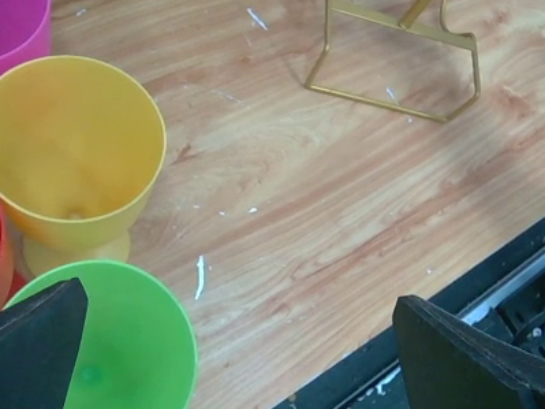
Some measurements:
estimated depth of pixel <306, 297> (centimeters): 42.3
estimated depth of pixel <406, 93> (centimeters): 52.9
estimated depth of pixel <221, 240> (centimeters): 41.5
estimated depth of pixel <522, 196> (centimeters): 53.4
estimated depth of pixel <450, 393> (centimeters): 11.0
